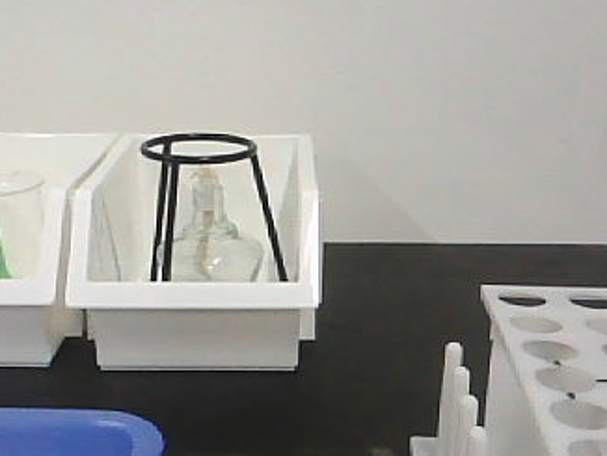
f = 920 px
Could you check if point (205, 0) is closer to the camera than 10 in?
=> Nope
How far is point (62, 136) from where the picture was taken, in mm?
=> Roughly 754 mm
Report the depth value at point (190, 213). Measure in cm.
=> Roughly 63.7 cm
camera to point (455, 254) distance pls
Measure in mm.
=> Roughly 818 mm
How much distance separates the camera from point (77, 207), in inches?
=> Roughly 22.5 in
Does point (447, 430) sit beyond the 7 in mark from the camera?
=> Yep
